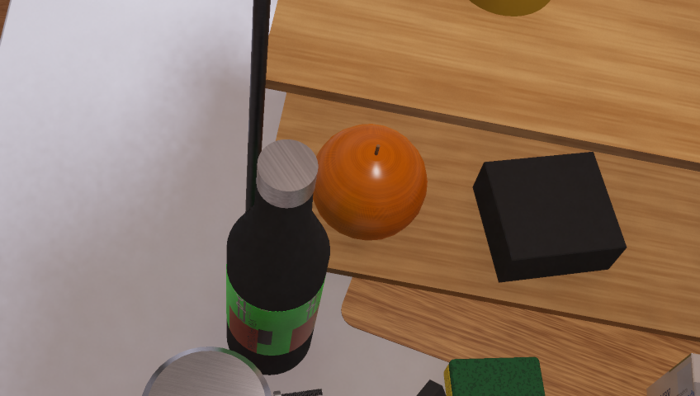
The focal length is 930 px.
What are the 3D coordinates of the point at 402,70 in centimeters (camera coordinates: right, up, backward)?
(2.9, 6.9, -50.8)

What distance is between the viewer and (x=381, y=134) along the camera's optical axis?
65.3 centimetres

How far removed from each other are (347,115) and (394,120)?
0.038 meters

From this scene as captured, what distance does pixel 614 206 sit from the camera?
735mm

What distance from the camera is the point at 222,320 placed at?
0.661 metres

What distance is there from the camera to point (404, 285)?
686 mm

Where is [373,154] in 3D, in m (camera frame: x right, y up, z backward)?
(0.016, 0.030, -0.640)

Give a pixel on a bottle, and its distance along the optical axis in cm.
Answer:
(276, 262), 50.9 cm

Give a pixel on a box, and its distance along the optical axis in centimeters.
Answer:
(547,216), 67.7 centimeters

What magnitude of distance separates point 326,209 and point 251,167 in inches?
3.90

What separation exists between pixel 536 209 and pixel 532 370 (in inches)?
4.59

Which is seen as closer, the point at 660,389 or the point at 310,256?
the point at 310,256

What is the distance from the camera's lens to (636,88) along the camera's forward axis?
521 mm

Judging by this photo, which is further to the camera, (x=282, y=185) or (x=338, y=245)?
(x=338, y=245)

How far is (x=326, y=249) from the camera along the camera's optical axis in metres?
0.535

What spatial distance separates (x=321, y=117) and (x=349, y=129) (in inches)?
3.38

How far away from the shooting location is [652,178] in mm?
752

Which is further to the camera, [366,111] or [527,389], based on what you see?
[366,111]

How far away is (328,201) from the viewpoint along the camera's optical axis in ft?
2.124
